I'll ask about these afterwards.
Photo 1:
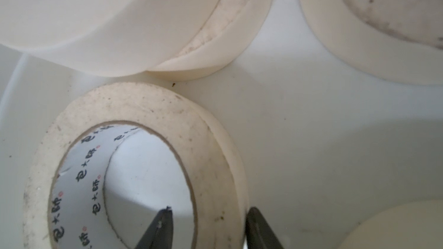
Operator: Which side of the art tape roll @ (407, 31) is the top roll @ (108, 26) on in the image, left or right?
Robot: left
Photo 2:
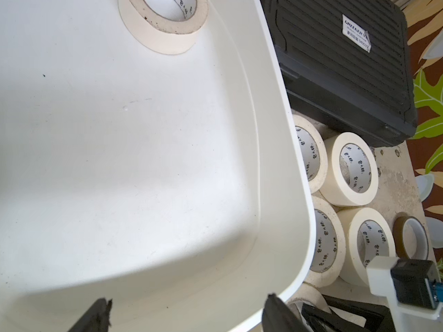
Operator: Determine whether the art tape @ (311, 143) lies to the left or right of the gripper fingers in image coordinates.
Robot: right
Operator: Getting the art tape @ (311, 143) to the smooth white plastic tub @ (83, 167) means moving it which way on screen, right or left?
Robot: left
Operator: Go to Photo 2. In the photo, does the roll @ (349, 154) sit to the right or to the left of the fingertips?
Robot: right
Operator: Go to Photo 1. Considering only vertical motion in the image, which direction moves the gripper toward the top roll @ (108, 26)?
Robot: up
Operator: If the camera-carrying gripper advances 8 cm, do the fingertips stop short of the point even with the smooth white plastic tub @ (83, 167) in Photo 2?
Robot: yes
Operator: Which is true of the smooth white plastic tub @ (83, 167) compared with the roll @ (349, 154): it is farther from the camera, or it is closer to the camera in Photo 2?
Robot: closer
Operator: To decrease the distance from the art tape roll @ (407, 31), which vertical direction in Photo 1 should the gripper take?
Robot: up
